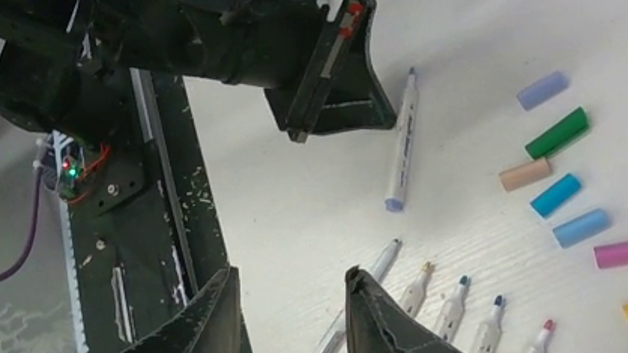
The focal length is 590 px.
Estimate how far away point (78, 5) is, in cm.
28.4
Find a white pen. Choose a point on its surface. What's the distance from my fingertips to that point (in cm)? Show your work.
Where the fingertips would meet: pixel (293, 277), depth: about 14.9 cm
White pen: pixel (395, 200), depth: about 41.6 cm
Forward = object depth - fingertip depth = 41.6 - 14.9 = 26.7 cm
Right of the fingertips: about 7.0 cm
Down from the fingertips: about -2.4 cm
Straight-line distance = sqrt(forward^2 + right^2 + down^2) = sqrt(26.7^2 + 7.0^2 + (-2.4)^2) = 27.7 cm
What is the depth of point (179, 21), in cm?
26.7
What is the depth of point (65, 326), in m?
0.544
